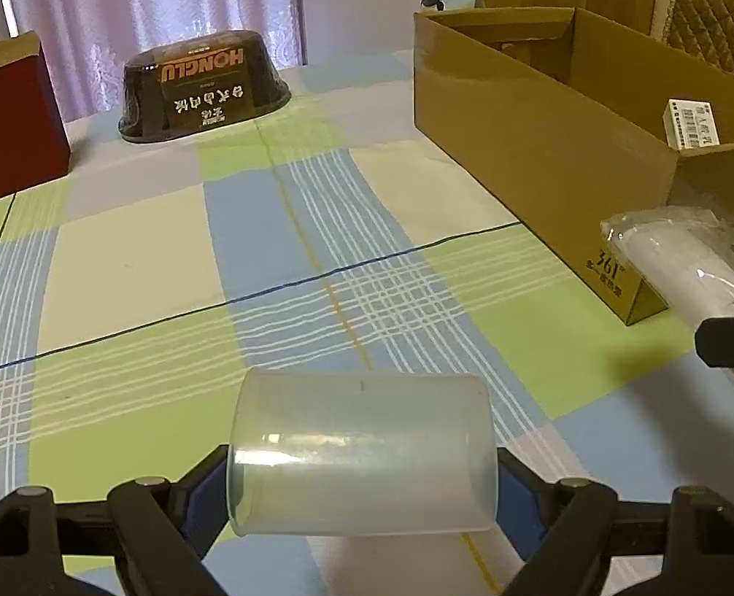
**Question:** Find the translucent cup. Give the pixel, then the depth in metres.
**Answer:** 358,449, 0.134m

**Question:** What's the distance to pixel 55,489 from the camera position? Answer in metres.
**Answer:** Roughly 0.254m.

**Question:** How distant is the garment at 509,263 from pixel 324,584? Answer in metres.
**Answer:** Garment not visible.

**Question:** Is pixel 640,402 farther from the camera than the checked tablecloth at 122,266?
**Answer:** No.

